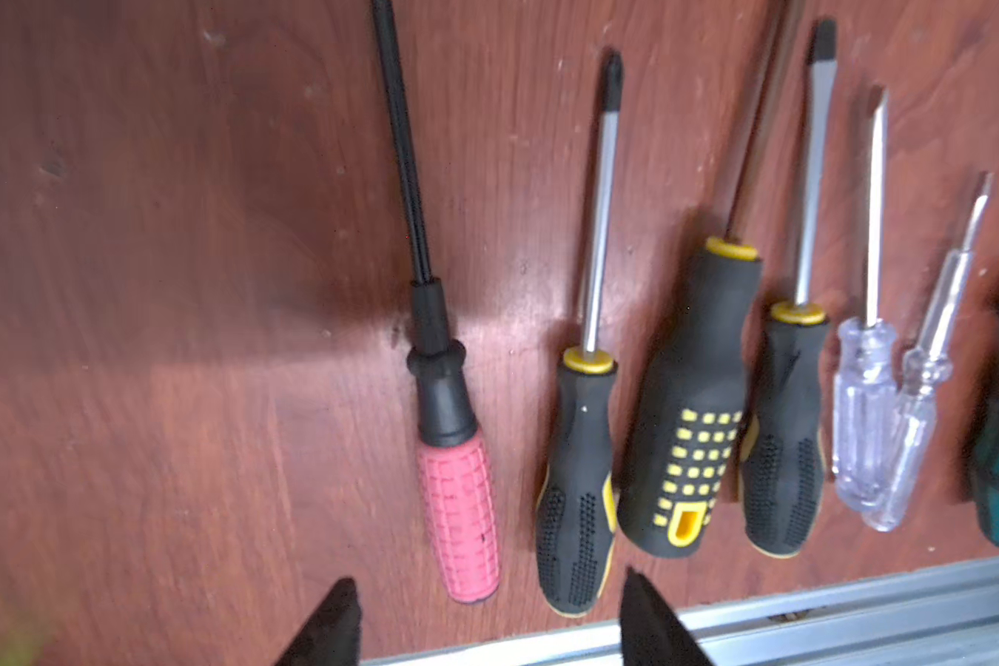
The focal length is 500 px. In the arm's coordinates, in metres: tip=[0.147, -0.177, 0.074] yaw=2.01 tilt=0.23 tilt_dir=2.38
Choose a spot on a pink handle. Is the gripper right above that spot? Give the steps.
Pink handle: pixel (453, 468)
Spot straight below the gripper: (461, 431)
Gap right in the image ≈ -0.002 m
Gap up in the image ≈ -0.010 m
Image right, in the arm's axes = (cos(yaw), sin(yaw)) = (cos(2.01), sin(2.01)) = (-0.425, 0.905)
Image up, in the arm's axes = (-sin(yaw), cos(yaw)) = (-0.905, -0.425)
Move = gap right × image right + gap up × image up = -0.002 × (-0.425, 0.905) + (-0.010) × (-0.905, -0.425) = (0.010, 0.002) m
Target = tip + move = (0.147, -0.177) + (0.010, 0.002) = (0.157, -0.175) m
Length of the move = √(0.010² + 0.002²) = 0.010 m
Lined up (within 0.02 m)? 0.010 < 0.02, so yes
